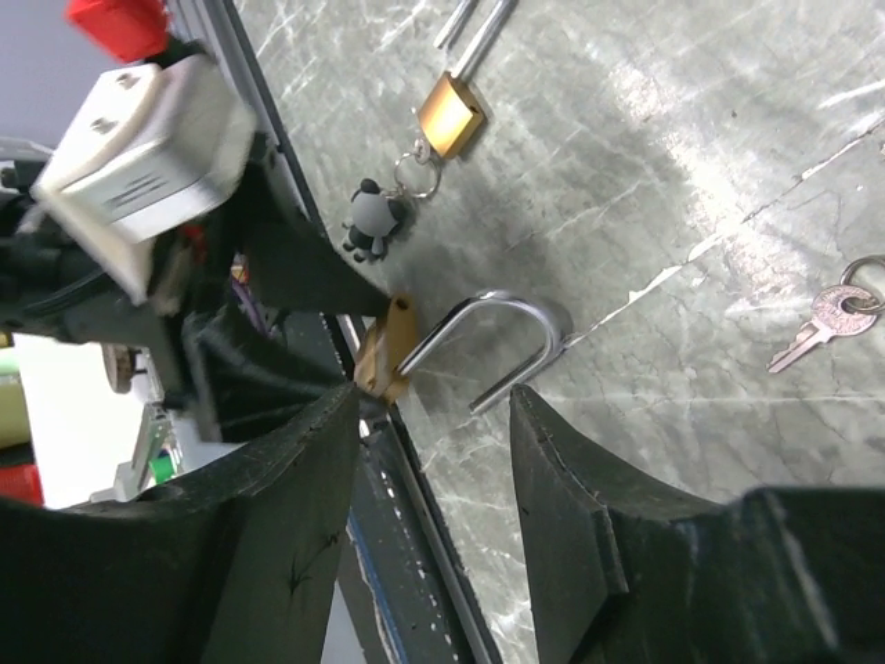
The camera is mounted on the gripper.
Of the two upright gridlines in a rule-of-thirds overlay, which one, left or right, is more distant from the key at (x=831, y=321)?
a) right
b) left
Answer:
b
Pushing the key at (x=831, y=321) rightward: does that bring it nearer the image centre?
a) yes
b) no
Answer:
b
